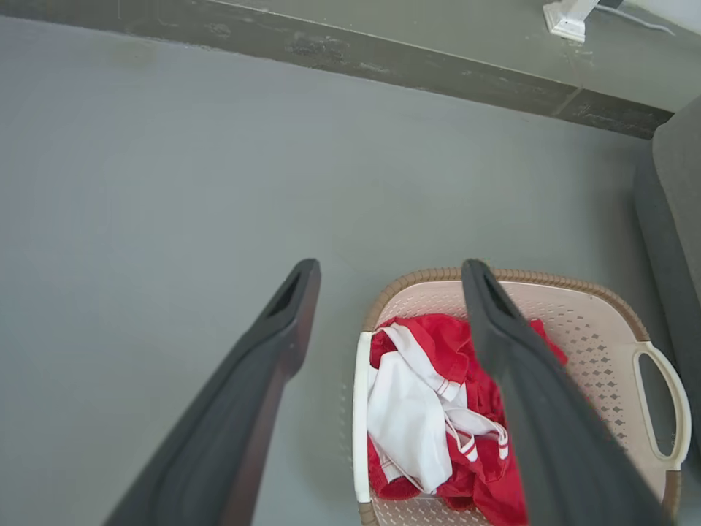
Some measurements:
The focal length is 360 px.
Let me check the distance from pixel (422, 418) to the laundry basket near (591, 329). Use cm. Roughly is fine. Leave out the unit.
20
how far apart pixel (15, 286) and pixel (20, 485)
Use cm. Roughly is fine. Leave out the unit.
19
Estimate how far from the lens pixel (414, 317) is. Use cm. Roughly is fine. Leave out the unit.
40
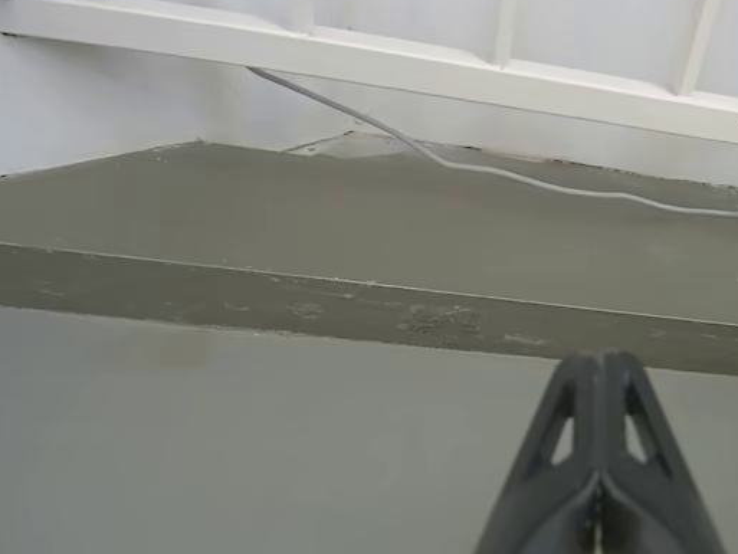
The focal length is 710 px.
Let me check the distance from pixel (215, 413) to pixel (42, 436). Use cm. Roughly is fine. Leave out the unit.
13
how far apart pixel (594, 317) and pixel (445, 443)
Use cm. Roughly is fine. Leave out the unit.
20
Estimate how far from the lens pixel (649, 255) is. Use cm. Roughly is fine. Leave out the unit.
77
